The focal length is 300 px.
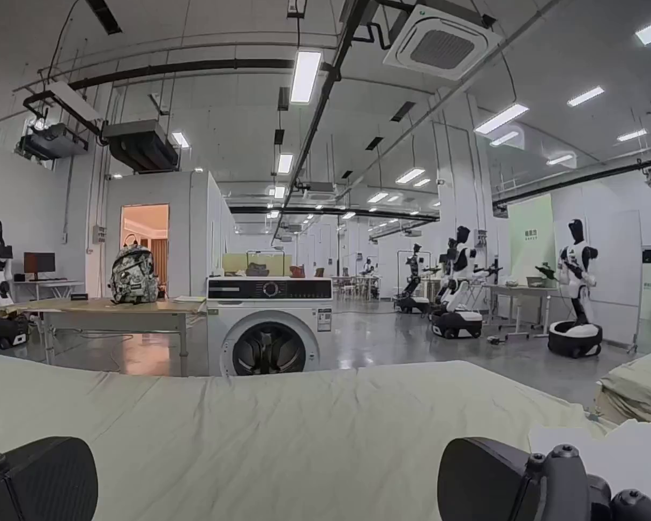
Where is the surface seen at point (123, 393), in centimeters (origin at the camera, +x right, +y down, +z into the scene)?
(-48.1, 32.1, 57.4)

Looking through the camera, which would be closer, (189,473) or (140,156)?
(189,473)

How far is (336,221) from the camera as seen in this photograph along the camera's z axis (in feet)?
25.791

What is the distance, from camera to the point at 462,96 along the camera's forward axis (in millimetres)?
6468

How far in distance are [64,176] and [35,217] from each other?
116.9cm

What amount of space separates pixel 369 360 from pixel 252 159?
260.93 inches

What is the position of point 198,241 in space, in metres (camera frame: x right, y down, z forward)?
(-2.612, -0.432, 5.938)

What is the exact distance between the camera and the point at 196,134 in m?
7.604

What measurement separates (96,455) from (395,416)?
56.9 centimetres

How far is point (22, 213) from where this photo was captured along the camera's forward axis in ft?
11.417

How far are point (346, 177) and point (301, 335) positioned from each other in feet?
25.336

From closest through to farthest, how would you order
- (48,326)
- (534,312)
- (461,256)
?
(48,326) < (461,256) < (534,312)

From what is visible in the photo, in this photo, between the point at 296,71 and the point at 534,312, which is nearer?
the point at 296,71

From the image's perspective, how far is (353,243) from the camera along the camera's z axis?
7.842m

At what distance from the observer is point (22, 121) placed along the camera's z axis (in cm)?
340.3

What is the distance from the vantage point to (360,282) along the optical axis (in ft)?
24.729

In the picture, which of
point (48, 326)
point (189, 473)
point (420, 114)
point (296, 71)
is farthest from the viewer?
point (420, 114)

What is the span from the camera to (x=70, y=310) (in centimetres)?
92.8

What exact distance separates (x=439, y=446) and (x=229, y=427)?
39.0cm

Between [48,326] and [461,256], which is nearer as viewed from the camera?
[48,326]

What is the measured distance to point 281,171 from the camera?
733.0cm

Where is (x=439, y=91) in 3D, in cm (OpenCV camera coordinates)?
(285.0, -401.0, 641.6)

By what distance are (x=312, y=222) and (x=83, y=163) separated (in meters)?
5.592
